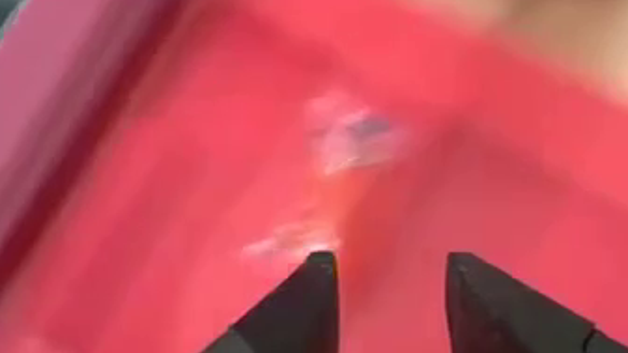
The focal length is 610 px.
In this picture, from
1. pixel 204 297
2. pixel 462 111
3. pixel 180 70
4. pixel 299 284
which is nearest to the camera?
pixel 299 284

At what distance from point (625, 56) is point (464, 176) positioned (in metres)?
0.072

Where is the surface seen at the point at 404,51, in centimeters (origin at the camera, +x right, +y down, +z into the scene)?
(3.0, -4.1, 19.9)

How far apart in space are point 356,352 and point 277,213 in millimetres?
60

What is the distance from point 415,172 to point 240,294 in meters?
0.082

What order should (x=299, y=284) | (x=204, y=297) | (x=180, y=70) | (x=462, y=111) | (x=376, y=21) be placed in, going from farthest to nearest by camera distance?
(x=180, y=70)
(x=204, y=297)
(x=462, y=111)
(x=376, y=21)
(x=299, y=284)

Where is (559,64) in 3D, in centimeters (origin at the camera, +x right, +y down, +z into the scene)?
(9.0, -4.1, 21.8)

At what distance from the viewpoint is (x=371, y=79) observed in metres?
0.237

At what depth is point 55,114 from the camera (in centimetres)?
24.3

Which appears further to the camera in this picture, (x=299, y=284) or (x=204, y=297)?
(x=204, y=297)

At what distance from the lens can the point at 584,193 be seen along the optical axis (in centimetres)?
20.6

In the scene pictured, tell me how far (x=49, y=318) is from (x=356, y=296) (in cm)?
13.2

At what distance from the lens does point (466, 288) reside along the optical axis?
9.0cm

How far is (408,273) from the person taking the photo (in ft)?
0.718

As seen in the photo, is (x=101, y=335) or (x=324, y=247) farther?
(x=101, y=335)

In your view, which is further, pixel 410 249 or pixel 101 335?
pixel 101 335

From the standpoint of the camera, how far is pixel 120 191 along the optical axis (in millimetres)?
261

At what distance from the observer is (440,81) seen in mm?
206

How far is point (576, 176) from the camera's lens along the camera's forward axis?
0.206 meters

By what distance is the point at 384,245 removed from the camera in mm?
223

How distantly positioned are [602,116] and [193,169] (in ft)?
0.523

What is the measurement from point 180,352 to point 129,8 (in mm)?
138

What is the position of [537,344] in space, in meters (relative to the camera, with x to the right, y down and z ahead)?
(0.026, 0.020, 0.070)
